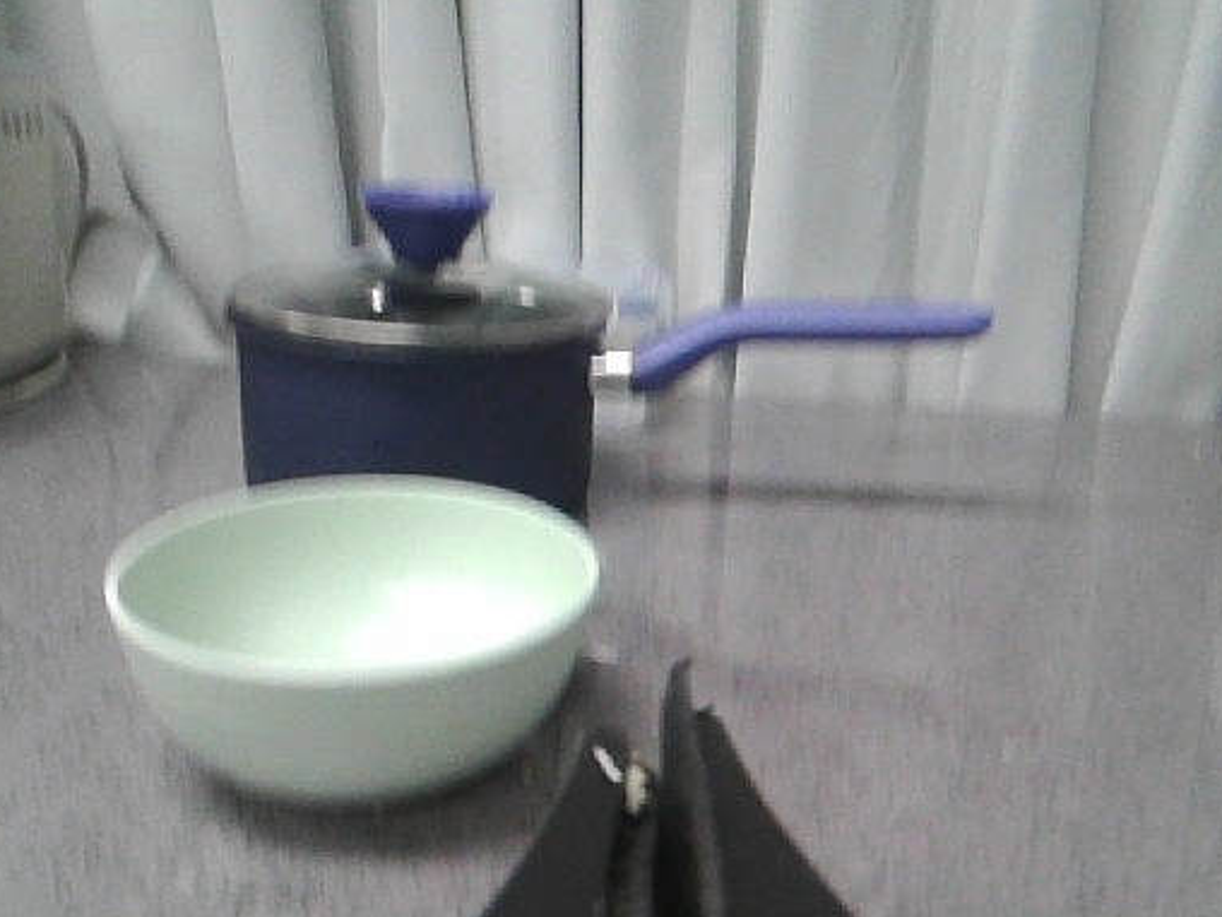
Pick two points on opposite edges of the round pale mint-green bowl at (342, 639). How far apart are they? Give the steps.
Physical size ≈ 11.5 cm
Edges: (121, 639), (580, 639)
Size in the image = 580 - 121 = 459 px
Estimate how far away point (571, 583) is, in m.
0.36
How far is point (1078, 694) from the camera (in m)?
0.40
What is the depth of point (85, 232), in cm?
81.2
